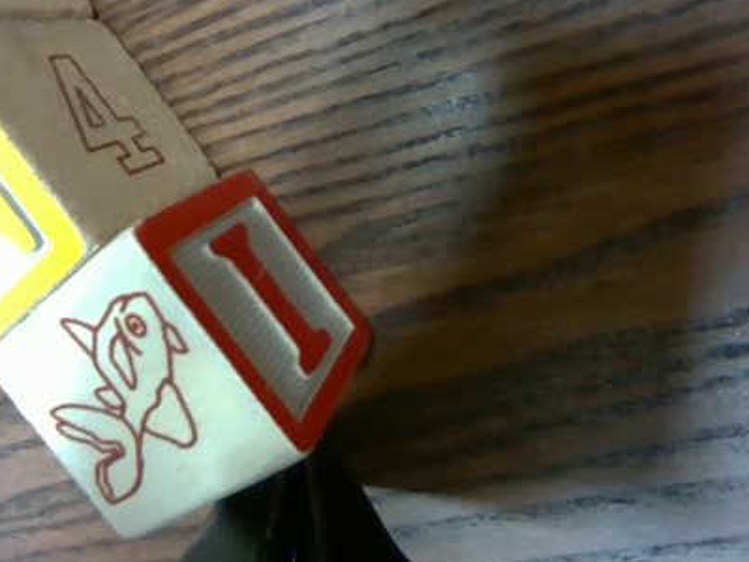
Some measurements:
How far would my fingertips travel in a straight line to get to the block seen at (173, 369), in inches? Use a full sentence. From the end effector fingertips to the block seen at (173, 369) it is 1.5 inches.
